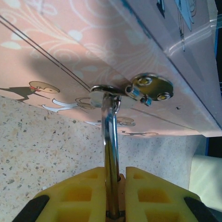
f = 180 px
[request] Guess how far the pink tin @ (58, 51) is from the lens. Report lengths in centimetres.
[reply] 5.3 cm.
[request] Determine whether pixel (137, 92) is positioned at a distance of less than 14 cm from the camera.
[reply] Yes.
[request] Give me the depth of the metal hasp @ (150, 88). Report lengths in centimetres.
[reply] 6.8 cm.
